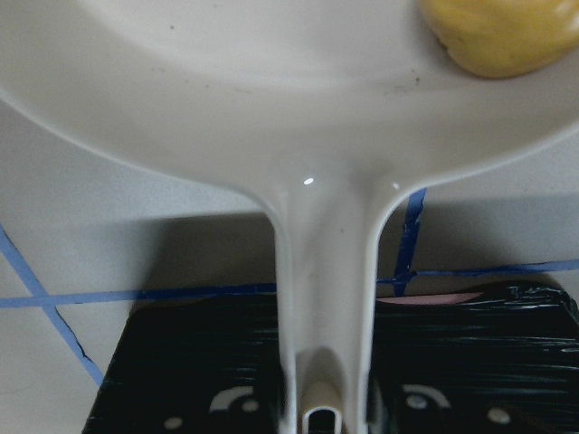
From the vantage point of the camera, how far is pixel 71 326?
0.294m

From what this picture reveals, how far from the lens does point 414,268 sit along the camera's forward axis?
271 mm

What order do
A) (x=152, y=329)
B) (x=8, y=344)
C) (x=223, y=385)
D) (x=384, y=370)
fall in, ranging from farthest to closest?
(x=8, y=344)
(x=152, y=329)
(x=223, y=385)
(x=384, y=370)

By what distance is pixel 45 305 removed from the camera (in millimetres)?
276

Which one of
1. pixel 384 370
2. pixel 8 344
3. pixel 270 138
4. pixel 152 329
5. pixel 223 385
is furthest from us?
pixel 8 344

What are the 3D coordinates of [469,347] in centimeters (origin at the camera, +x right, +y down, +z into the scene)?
(10.6, 7.6, 24.7)

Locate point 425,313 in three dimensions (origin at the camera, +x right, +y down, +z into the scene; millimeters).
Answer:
(86, 60, 267)

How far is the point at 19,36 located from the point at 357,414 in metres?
0.166

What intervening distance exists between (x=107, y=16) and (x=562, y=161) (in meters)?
0.227

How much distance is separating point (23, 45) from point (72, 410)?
1.163 ft

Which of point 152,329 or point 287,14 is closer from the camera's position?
point 287,14

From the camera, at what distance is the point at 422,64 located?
171 millimetres

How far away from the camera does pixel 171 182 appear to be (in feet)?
0.718

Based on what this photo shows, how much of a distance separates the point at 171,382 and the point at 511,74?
22.5 centimetres

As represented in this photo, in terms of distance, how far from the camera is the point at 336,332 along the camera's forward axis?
149mm

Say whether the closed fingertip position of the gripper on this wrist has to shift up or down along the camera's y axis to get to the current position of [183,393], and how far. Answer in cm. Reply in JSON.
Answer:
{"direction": "down", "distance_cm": 4.0}

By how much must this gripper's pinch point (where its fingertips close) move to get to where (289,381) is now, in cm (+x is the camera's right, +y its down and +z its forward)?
(-1.2, 0.0, -1.1)

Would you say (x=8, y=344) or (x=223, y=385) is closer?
(x=223, y=385)

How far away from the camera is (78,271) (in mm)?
258

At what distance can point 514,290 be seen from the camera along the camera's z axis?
27.3cm

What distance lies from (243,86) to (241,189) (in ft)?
0.203

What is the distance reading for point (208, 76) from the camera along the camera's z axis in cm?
17.1

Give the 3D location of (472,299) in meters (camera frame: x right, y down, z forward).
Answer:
(0.118, 0.053, 0.272)

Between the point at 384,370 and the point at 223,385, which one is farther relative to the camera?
the point at 223,385

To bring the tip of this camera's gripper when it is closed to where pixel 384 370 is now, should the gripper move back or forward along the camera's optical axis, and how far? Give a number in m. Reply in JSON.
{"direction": "back", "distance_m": 0.025}

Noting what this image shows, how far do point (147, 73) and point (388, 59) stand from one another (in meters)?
0.097

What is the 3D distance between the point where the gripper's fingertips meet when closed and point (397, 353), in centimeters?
10.4
